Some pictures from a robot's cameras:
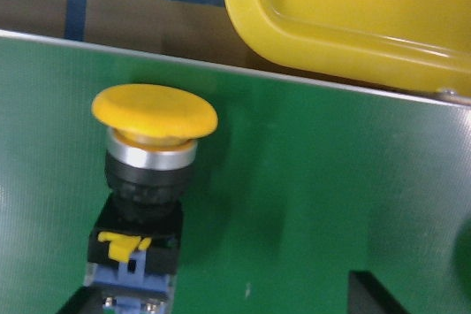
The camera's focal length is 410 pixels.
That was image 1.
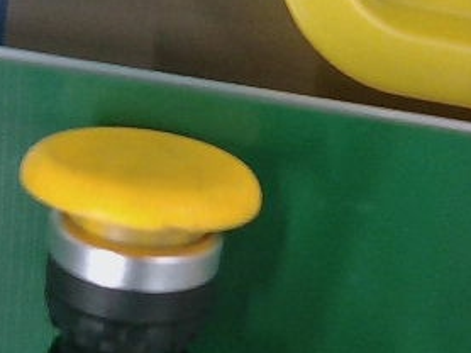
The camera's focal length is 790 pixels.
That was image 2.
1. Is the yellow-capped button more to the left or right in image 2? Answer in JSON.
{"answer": "left"}
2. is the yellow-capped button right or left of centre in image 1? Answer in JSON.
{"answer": "left"}
